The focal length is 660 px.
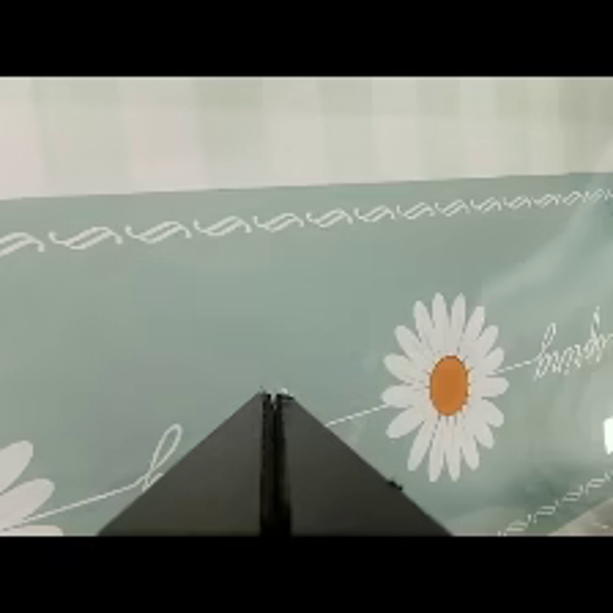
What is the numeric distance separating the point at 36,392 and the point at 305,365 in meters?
0.138

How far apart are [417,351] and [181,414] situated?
0.159 m

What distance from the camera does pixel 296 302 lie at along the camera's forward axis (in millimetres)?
348

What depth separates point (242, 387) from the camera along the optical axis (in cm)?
32.9

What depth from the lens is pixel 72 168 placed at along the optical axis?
11.04 inches

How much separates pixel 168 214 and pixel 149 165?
0.024 meters

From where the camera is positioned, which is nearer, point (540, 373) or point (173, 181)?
point (173, 181)

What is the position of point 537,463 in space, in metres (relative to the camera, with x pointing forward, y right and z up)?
(0.472, 0.181, -0.106)

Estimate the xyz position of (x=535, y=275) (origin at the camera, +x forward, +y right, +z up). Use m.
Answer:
(0.468, 0.177, 0.030)

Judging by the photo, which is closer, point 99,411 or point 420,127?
point 99,411

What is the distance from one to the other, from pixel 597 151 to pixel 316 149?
282 millimetres

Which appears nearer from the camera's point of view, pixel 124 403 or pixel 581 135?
pixel 124 403

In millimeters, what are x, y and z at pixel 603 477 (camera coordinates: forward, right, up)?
(523, 252, -128)

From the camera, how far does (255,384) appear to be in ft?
1.096

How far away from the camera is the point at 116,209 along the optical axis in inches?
11.49

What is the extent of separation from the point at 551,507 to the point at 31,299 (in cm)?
39.5

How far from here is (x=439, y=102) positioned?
0.410m

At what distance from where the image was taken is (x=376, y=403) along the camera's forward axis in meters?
0.381

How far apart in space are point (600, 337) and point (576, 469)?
0.344ft

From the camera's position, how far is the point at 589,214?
508mm

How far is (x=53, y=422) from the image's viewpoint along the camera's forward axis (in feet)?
0.907
